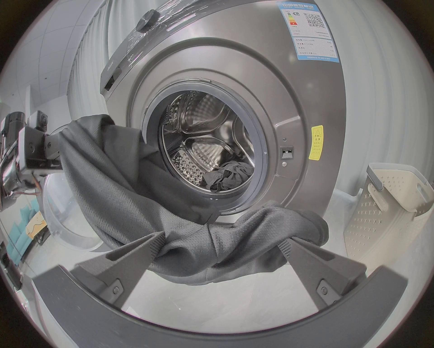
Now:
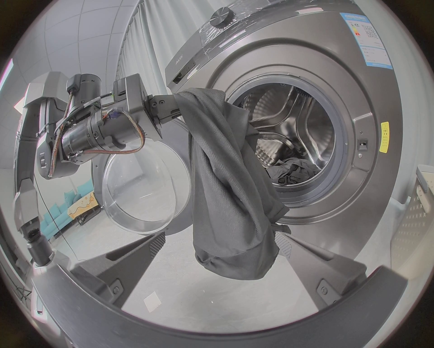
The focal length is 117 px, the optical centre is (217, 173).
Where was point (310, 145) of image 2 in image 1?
[248, 149]
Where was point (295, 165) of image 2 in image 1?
[228, 171]
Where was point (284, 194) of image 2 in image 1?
[219, 201]
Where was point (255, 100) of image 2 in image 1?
[196, 103]
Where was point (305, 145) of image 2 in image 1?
[243, 149]
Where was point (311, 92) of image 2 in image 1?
[223, 98]
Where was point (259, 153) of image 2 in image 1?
[203, 157]
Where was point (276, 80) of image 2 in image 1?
[188, 88]
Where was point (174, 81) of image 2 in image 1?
[106, 88]
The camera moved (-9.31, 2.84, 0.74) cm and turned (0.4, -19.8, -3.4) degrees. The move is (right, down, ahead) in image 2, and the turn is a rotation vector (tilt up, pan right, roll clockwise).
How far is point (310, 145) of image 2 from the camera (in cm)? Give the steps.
In image 1: (248, 149)
Lens distortion: too large to triangulate
Depth ≈ 41.5 cm
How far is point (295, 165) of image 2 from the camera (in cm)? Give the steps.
In image 1: (228, 171)
Lens distortion: too large to triangulate
Depth ≈ 36.1 cm
